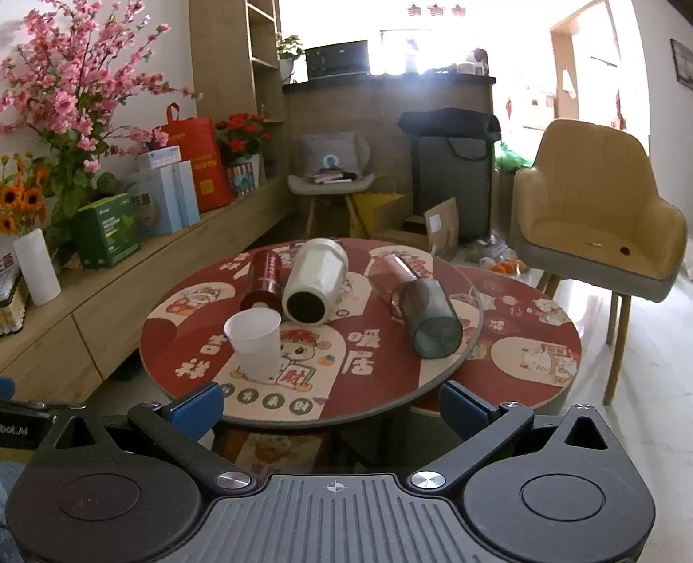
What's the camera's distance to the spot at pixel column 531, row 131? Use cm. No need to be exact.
325 cm
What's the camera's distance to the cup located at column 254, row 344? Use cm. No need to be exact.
34 cm
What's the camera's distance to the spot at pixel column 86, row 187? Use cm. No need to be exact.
80 cm
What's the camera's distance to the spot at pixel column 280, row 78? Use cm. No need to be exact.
182 cm
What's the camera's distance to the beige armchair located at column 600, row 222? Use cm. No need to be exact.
89 cm
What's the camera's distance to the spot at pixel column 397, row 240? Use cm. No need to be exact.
166 cm
